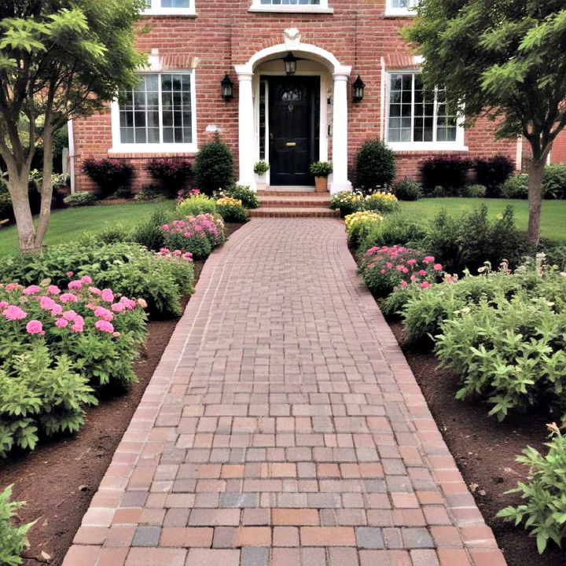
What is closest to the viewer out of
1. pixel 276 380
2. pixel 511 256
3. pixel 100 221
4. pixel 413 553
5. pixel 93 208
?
pixel 413 553

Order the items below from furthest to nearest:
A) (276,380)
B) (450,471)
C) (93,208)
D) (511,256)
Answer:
1. (93,208)
2. (511,256)
3. (276,380)
4. (450,471)

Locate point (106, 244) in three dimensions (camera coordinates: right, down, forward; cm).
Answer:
(-223, -48, 782)

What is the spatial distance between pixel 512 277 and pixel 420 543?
3520mm

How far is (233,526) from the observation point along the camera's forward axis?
3.01 m

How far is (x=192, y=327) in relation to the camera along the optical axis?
6219 millimetres

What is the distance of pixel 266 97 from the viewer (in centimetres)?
1622

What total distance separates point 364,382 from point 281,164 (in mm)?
12397

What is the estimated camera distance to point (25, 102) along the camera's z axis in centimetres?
796

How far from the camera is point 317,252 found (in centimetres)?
981

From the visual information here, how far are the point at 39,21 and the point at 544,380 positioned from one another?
6.04m

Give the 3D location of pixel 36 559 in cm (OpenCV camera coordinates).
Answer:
(-113, 126, 283)

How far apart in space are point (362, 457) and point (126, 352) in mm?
1968

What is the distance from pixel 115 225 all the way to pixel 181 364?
225 inches

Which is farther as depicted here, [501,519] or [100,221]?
[100,221]

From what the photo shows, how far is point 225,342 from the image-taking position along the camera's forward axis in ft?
18.9

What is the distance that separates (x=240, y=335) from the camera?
19.5ft

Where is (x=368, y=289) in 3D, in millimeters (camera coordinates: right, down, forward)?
(1043, 82, 7582)

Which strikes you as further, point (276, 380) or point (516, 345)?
point (276, 380)

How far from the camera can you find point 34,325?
428 centimetres

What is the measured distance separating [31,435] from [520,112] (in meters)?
7.01

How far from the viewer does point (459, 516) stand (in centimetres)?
309

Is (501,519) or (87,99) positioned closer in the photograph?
(501,519)
